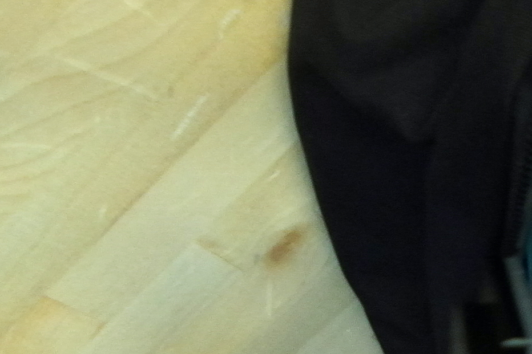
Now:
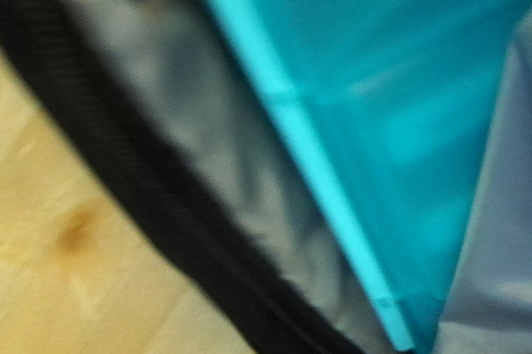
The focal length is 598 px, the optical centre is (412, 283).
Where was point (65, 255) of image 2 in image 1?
[268, 264]
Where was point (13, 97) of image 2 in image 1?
[281, 135]
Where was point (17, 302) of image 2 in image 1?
[218, 297]
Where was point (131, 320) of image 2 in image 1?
[296, 325]
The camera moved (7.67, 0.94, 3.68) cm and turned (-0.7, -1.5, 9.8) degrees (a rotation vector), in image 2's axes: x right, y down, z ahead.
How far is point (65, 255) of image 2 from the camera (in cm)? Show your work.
Match in image 1: (268, 264)
Lens distortion: small
Corrected for the turn = (268, 264) rotated by (0.7, 1.5, -9.8) degrees = (283, 280)
Shift in x = 283 - 65 = 218 px
Pixels from centre = 283 - 412 = -129 px
Depth = (focal length * move right - pixels from centre * move ahead) / shift = (598 * 7.67 - (-129) * 3.68) / 218 = (4586.66 - (-474.72)) / 218 = 5061.38 / 218 = 23.2 cm
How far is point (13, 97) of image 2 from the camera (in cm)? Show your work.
Match in image 1: (281, 135)
Lens distortion: small
Corrected for the turn = (281, 135) rotated by (0.7, 1.5, -9.8) degrees = (273, 151)
Shift in x = 273 - 13 = 260 px
Pixels from centre = 273 - 412 = -139 px
Depth = (focal length * move right - pixels from centre * move ahead) / shift = (598 * 7.67 - (-139) * 3.68) / 260 = (4586.66 - (-511.52)) / 260 = 5098.18 / 260 = 19.6 cm
